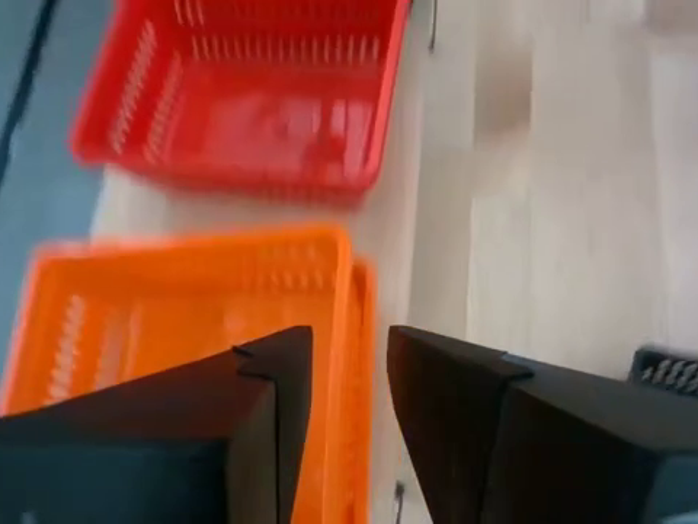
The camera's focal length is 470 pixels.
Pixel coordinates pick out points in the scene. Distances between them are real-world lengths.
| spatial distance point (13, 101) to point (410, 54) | 145.6 cm. |
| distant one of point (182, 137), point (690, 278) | Point (182, 137). |
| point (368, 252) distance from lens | 41.1 cm. |
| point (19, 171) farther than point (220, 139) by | 87.7 cm. |
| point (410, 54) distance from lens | 46.4 cm. |
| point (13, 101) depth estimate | 137.1 cm. |
